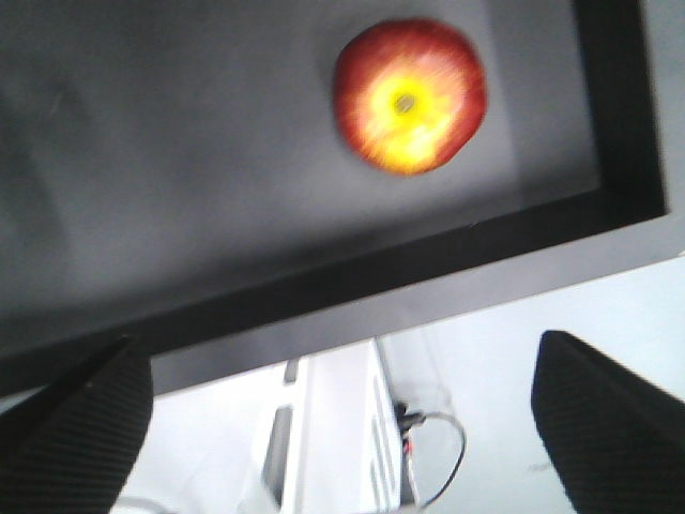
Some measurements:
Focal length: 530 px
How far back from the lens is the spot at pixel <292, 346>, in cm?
Its depth is about 27.9cm.
